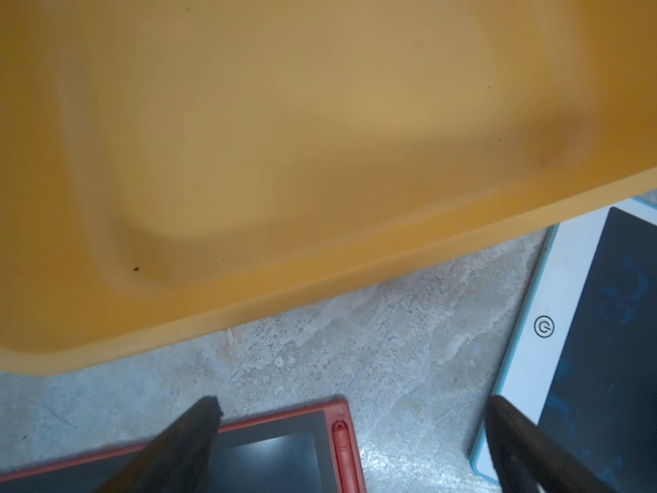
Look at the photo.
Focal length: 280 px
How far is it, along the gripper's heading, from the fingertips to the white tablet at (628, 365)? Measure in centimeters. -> It's 5.8 centimeters.
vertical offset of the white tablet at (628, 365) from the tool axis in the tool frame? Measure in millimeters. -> Move the gripper 47 millimeters down.
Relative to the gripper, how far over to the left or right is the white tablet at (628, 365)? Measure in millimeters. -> Looks like 168 millimeters to the right.
